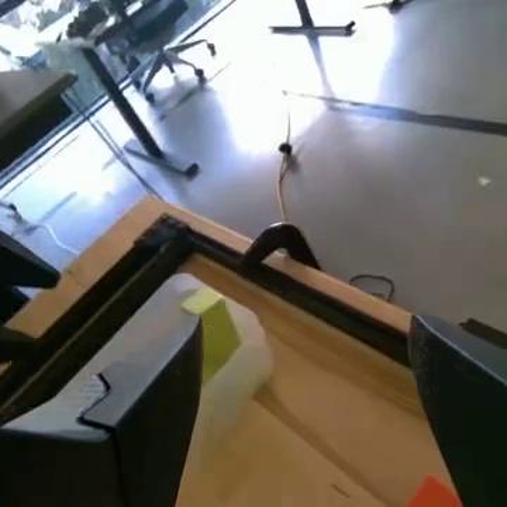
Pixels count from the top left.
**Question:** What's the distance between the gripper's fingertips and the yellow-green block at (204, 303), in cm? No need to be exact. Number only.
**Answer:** 31

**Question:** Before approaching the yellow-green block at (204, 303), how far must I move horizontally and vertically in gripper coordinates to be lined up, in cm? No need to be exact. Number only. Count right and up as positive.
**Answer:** (-7, -13)

